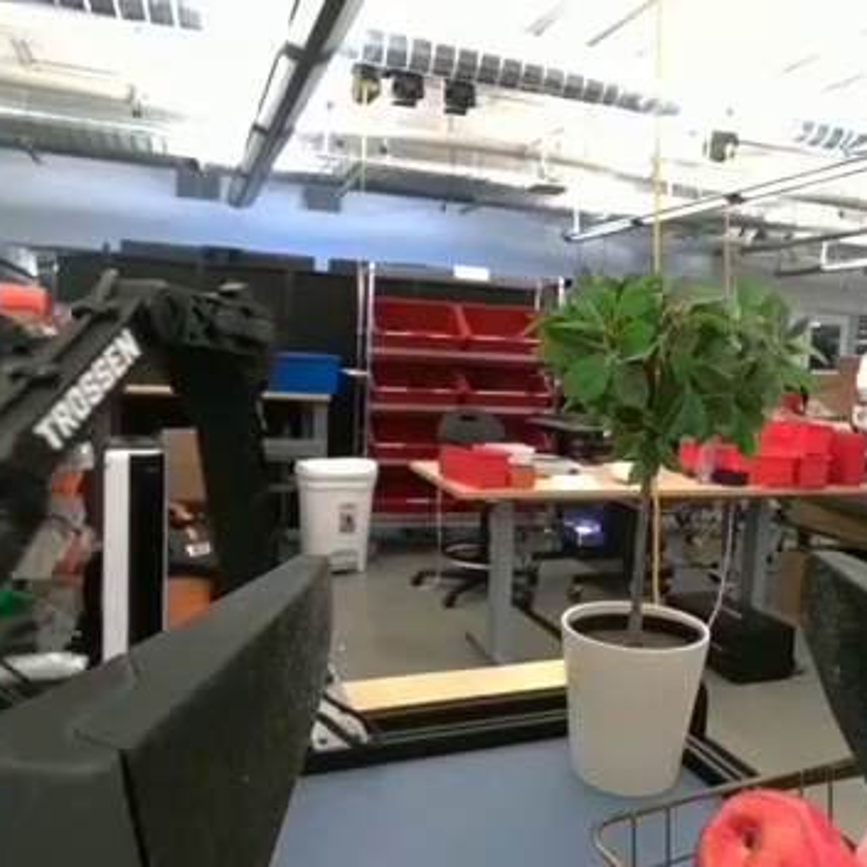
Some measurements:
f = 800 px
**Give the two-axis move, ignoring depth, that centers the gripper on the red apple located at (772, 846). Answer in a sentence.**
In the wrist camera view, aligning the jaws with the red apple located at (772, 846) takes a move of 5.1 inches right and 10.5 inches down.

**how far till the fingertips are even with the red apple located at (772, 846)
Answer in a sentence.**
Counting only the direction the gripper points, the red apple located at (772, 846) is ahead of the jaw tips by 8.0 inches.

